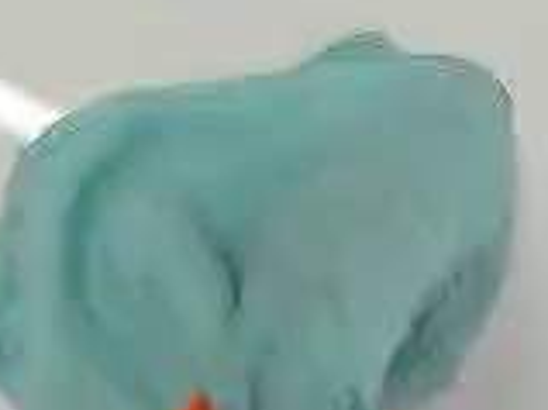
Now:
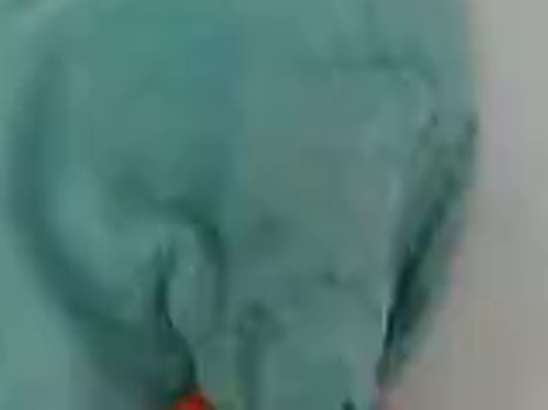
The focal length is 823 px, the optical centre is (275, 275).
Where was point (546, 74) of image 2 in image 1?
out of view
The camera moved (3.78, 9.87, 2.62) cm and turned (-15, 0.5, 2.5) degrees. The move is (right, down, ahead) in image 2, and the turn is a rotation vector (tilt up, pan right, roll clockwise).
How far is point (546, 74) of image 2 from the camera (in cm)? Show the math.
In image 1: out of view, so can't triangulate
Estimated depth ≈ 21.3 cm
